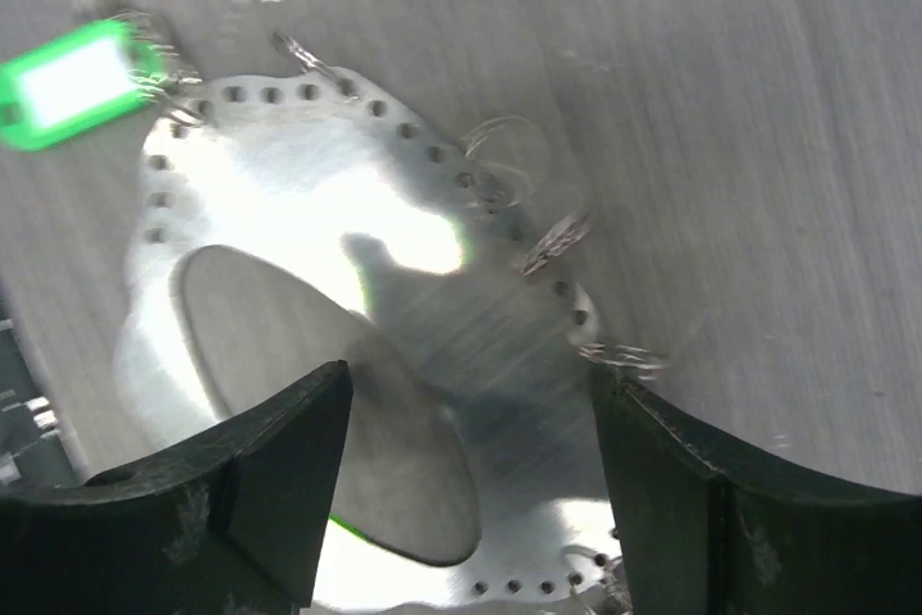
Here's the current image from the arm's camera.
Prompt: How far forward must the end effector still travel before its fingertips draw even with the green-tagged key?
Response: 54mm

Prompt: Could you work out how far sideways the hand has to go to line up with the green-tagged key?
Response: left by 105mm

